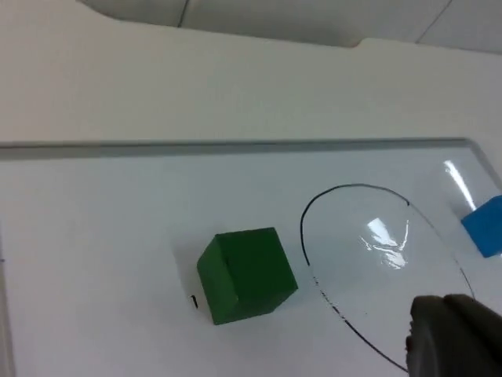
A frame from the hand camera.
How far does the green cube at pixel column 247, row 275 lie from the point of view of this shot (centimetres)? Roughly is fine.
33 cm.
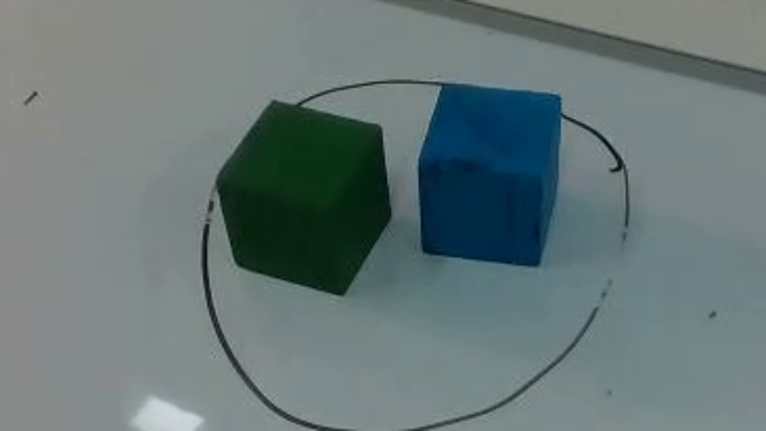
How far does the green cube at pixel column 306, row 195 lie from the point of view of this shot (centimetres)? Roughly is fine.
47 cm.
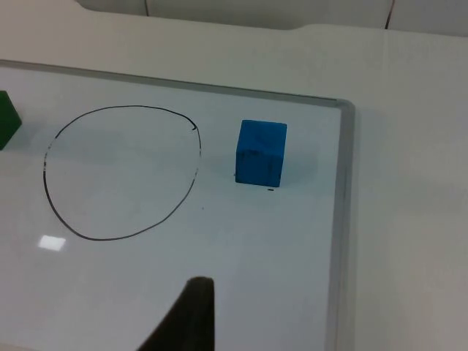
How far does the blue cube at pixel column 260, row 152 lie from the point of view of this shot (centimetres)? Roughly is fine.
45 cm.
